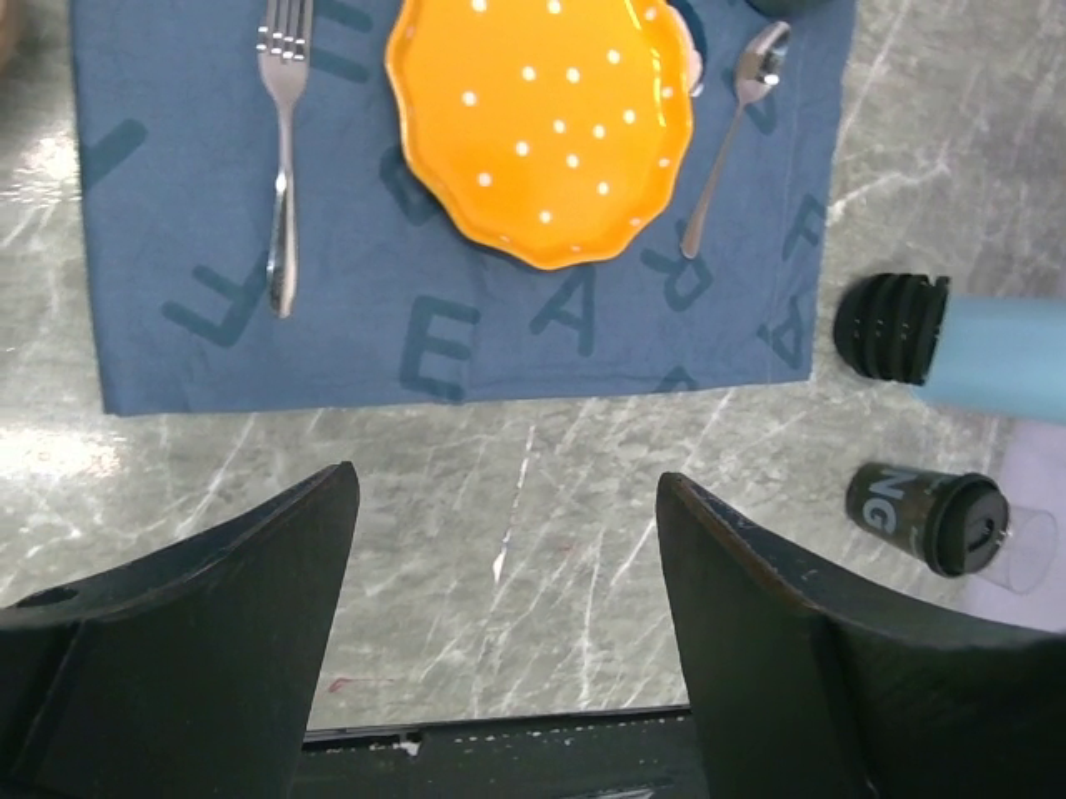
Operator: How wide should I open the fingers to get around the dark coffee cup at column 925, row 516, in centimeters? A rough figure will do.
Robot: Looks like 7 centimetres.
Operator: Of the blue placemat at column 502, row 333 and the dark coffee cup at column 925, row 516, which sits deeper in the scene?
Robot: The dark coffee cup is more distant.
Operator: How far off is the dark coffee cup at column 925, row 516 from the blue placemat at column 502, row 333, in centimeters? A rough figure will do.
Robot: It's about 38 centimetres.
